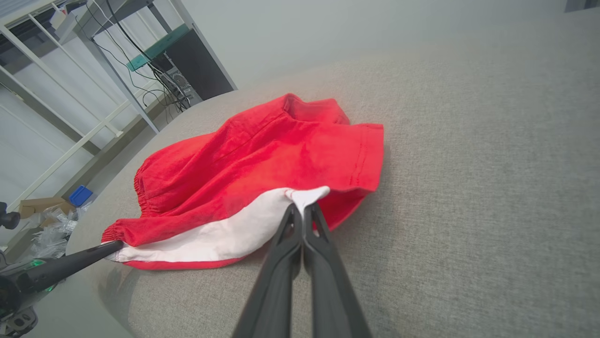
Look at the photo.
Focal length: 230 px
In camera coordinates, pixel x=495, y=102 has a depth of 18.5 cm.
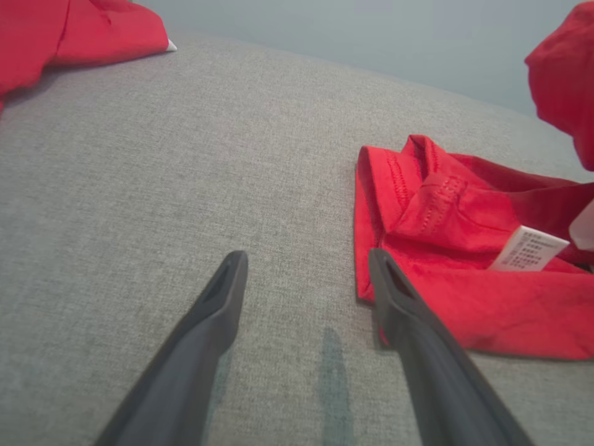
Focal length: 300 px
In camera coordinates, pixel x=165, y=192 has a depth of 16.5 cm.
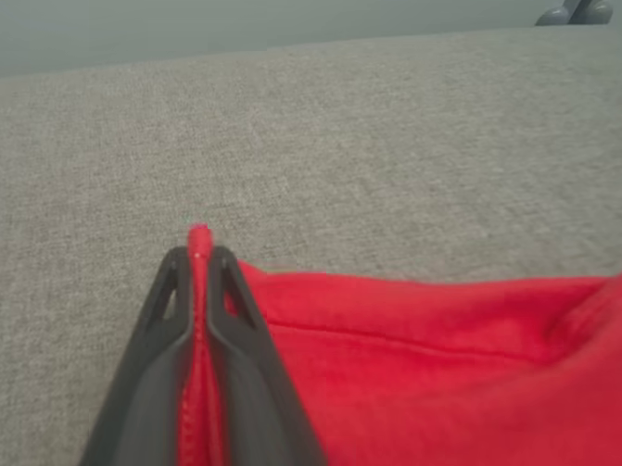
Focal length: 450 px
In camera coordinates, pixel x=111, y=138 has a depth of 14.9 cm.
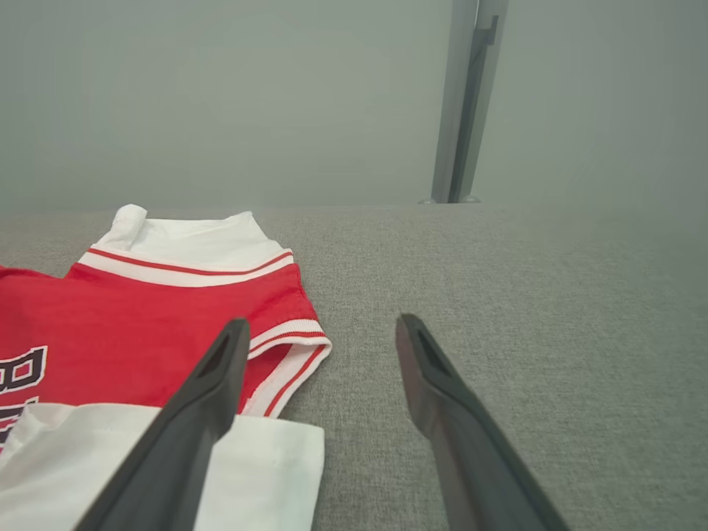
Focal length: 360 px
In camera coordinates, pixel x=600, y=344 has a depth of 20.7 cm.
